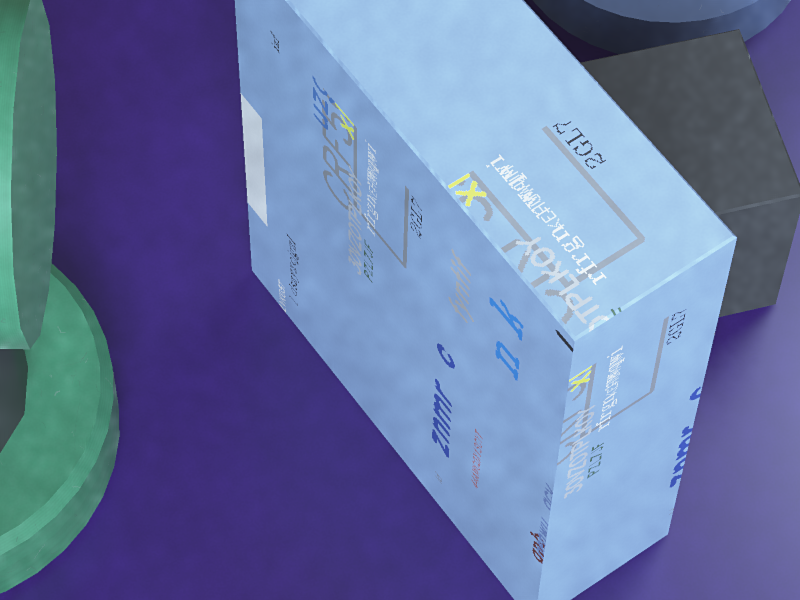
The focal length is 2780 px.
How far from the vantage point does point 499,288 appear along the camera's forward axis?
0.775 meters

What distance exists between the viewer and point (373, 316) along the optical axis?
0.888 meters

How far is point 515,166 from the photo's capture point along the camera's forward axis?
2.536 feet

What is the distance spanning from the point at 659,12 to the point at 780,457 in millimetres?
173

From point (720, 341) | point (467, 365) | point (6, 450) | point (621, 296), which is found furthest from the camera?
point (720, 341)

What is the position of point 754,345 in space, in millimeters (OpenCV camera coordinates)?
(123, 16, 970)

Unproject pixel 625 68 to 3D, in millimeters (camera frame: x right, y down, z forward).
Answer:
(76, -78, 937)

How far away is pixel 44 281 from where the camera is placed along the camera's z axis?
0.825 m

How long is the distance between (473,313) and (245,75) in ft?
0.395

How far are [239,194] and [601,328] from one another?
27.3cm

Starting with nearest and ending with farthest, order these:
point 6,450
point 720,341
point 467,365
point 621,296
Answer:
1. point 621,296
2. point 467,365
3. point 6,450
4. point 720,341

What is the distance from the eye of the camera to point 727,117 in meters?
0.927

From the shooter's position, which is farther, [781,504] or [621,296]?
[781,504]

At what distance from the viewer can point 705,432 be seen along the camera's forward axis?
3.125 ft

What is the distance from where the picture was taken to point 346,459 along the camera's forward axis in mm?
946

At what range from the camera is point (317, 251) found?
0.902 m

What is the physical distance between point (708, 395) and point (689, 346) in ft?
0.513

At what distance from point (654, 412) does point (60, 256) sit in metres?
0.253

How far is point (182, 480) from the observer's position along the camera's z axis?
94.1 cm

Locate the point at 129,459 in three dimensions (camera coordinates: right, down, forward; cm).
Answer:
(-9.2, 5.4, 94.4)

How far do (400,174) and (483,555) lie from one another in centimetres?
17.8

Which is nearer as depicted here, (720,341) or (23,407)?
(23,407)
